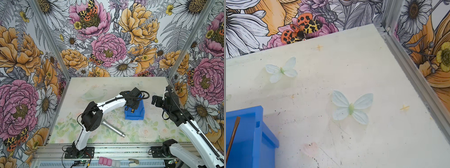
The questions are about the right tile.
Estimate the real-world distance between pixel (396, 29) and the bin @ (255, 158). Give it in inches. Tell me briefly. The real-world distance between pixel (396, 29) and the bin @ (255, 158) is approximately 22.7 inches.
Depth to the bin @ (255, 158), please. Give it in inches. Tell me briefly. The range from the camera to the bin @ (255, 158) is 7.8 inches.
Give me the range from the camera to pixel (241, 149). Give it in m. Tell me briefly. Along the camera's viewing axis, pixel (241, 149) is 0.299 meters out.
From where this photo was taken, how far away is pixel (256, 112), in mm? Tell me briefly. Pixel (256, 112) sits 242 millimeters from the camera.
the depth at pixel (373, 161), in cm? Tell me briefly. The z-distance from the camera to pixel (373, 161) is 30.8 centimeters.
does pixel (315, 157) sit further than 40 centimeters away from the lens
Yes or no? no
